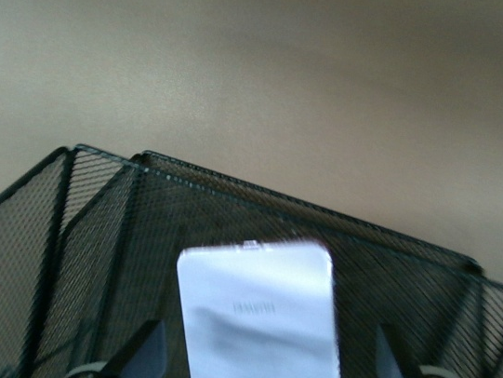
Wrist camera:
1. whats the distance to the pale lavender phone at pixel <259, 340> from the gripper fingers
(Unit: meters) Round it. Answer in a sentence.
The pale lavender phone at pixel <259, 340> lies roughly 0.01 m from the fingertips.
